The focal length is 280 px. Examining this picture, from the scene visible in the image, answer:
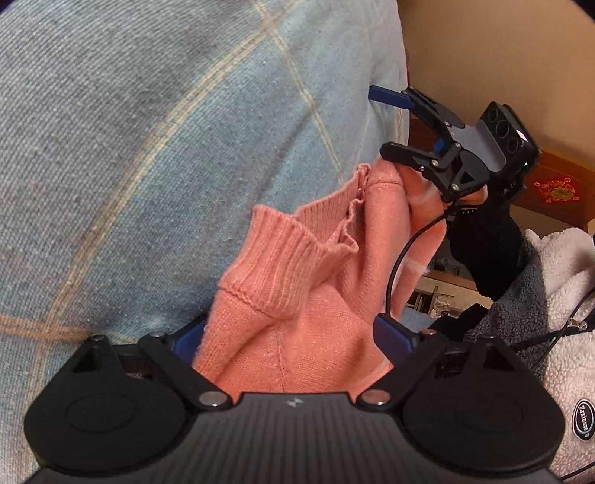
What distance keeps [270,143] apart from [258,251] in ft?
0.16

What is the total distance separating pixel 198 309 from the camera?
111 millimetres

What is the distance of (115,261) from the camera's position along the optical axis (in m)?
0.07

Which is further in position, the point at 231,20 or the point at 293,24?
the point at 293,24

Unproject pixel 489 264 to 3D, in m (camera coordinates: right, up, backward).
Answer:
(0.301, -0.020, -0.353)

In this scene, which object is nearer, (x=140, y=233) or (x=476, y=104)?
(x=140, y=233)

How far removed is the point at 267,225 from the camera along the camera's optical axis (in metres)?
0.11

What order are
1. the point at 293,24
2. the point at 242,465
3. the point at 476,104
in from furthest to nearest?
the point at 476,104
the point at 293,24
the point at 242,465

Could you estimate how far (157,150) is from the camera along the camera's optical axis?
6.8cm

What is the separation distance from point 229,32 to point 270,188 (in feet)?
0.24

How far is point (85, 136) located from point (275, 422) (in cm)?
7.9

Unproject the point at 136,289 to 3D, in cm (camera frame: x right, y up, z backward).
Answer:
(-5.2, -1.3, -8.1)

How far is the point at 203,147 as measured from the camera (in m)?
0.08

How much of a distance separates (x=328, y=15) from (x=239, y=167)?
12.3 cm

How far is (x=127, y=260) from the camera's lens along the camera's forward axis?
0.07 meters

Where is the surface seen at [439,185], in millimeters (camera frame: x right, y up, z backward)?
(119, 55, -203)

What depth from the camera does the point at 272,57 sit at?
9.8cm

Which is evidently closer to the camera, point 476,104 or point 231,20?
point 231,20

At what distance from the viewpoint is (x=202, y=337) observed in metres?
0.10

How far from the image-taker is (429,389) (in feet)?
0.19

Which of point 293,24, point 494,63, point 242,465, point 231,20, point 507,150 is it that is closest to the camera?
point 242,465

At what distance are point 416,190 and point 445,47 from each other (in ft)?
6.30

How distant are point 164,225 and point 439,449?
95 mm
